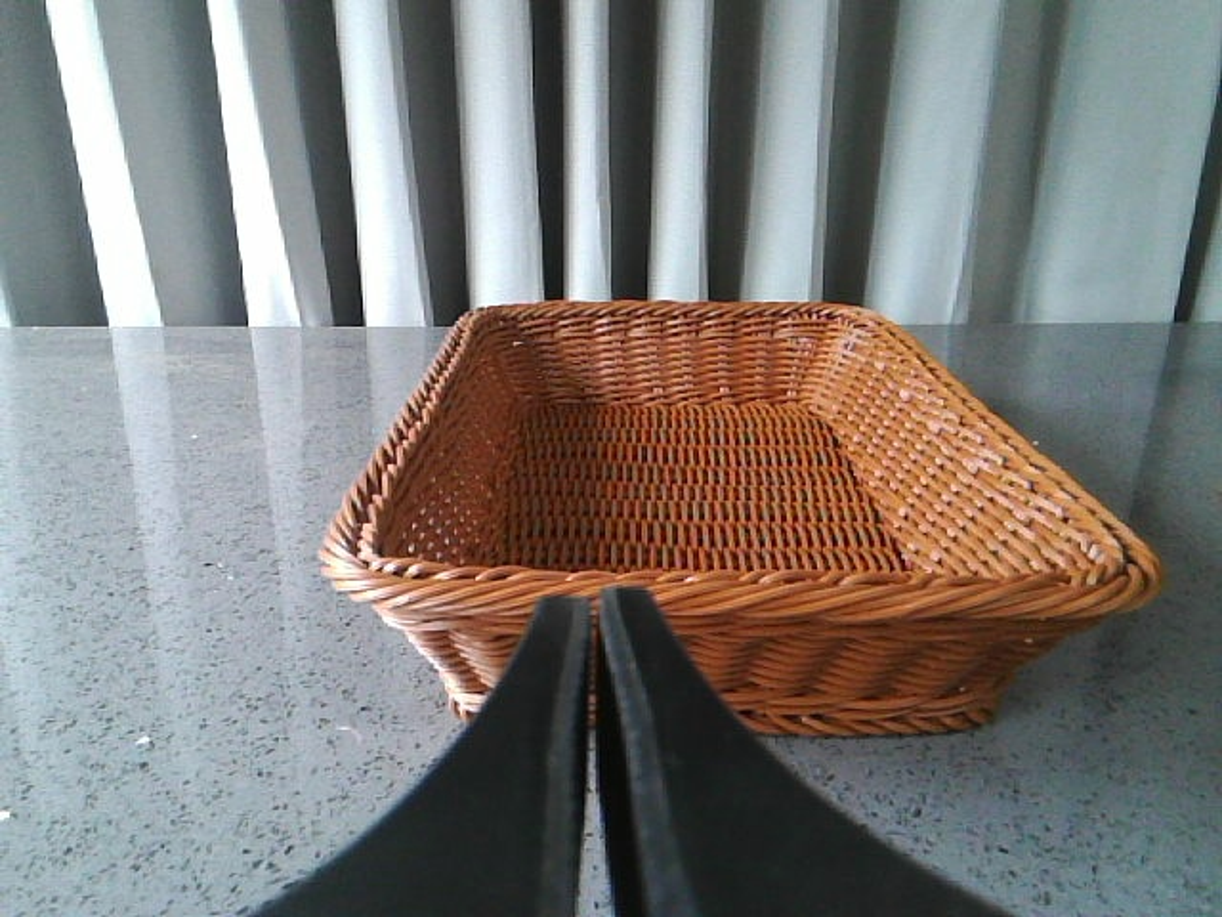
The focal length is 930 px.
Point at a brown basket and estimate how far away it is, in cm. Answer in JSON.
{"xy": [854, 545], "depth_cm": 39.1}
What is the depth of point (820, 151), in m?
0.732
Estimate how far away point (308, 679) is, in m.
0.328
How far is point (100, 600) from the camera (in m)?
0.375
